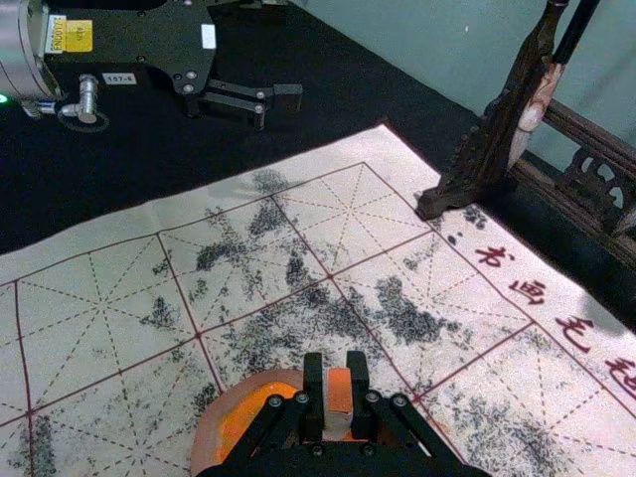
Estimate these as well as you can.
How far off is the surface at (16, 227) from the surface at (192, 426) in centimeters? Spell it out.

Twenty-two centimetres.

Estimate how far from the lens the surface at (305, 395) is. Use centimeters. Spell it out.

Fourteen centimetres.

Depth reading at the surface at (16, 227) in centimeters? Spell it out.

Thirty centimetres.

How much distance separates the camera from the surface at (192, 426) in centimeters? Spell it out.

Twenty-two centimetres.

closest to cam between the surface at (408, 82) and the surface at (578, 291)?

The surface at (578, 291).

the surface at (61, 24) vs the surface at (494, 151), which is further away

The surface at (494, 151).

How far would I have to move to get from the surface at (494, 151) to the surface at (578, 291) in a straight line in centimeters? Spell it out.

Twelve centimetres.

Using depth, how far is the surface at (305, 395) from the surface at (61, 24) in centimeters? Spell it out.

Twenty-five centimetres.

